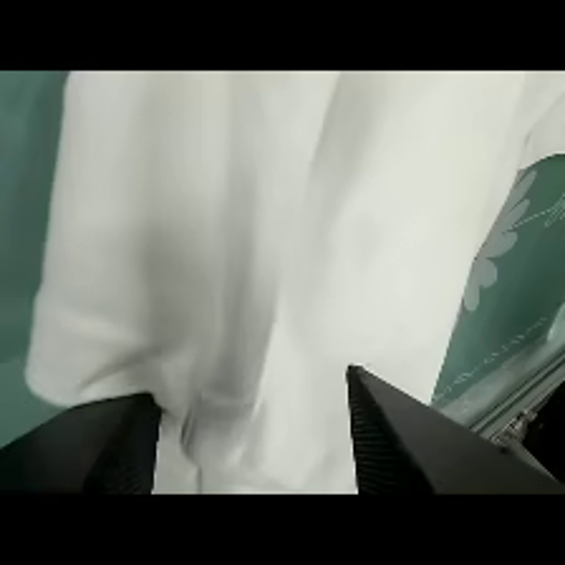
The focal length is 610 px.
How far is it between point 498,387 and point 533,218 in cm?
15.7

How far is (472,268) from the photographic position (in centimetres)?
31.7

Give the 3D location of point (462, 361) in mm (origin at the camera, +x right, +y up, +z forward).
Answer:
(123, -43, 372)

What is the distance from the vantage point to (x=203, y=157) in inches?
6.31

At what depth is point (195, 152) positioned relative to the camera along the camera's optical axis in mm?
158

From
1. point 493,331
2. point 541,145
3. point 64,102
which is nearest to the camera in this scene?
point 64,102

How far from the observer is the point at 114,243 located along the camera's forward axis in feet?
0.509

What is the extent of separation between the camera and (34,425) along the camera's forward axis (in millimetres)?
168

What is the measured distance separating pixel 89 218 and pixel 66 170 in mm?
13

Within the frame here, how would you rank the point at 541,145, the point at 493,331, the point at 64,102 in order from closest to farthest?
the point at 64,102 < the point at 541,145 < the point at 493,331

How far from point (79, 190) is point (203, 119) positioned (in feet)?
0.119

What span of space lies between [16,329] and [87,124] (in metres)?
0.054

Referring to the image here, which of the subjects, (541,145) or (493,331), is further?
(493,331)

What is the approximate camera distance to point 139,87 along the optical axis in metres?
0.139

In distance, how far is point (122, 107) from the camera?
0.456 feet

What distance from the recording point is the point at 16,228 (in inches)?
5.44

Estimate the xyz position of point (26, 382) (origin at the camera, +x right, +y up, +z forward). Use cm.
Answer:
(-6.2, -2.4, 16.0)

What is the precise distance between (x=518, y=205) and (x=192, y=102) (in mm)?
226

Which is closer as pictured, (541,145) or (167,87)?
(167,87)

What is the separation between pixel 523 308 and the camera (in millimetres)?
401

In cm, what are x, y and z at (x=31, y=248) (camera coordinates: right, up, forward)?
(-5.5, 1.0, 14.3)

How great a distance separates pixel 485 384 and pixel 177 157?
338mm

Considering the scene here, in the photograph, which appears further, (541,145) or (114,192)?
(541,145)
